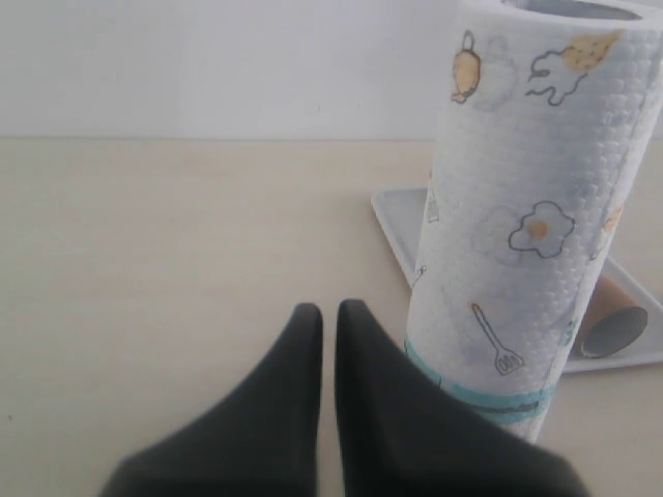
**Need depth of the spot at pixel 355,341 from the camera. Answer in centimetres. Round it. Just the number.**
10

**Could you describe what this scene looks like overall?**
A pale, light-wood-coloured surface stretches back to a plain white wall, and most of it is empty. On the right stands a white roll printed with little food and utensil drawings, with a light grey tray behind it holding a brownish cylindrical object. Two dark gripper fingers reach in from the bottom of the view.

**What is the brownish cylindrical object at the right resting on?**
It is resting on the light grey tray.

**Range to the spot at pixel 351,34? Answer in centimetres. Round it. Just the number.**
60

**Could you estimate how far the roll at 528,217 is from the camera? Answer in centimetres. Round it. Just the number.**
19

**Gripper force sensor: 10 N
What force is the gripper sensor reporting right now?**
10 N

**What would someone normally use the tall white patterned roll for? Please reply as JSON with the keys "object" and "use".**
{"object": "paper towel roll", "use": "wiping up spills and cleaning surfaces"}

